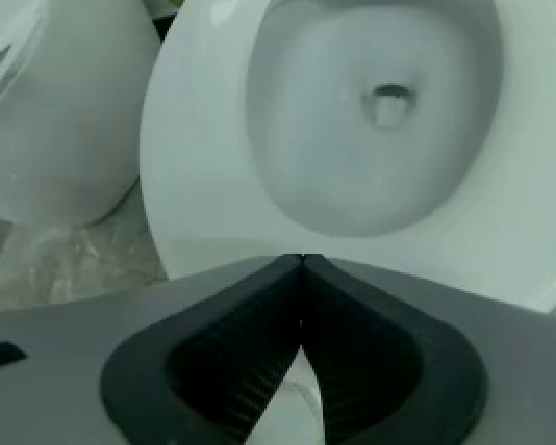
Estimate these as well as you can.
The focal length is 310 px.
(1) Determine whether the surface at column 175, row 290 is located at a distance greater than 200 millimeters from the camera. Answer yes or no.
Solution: no
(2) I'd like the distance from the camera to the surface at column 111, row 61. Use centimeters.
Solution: Its depth is about 56.8 centimeters.
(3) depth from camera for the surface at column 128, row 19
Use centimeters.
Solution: It's roughly 57.9 centimeters from the lens.
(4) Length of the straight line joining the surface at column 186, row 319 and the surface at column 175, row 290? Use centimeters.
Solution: 1.8 centimeters
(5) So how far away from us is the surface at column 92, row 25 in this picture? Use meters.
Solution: It's about 0.506 meters away.
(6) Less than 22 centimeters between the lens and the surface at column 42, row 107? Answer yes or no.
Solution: no
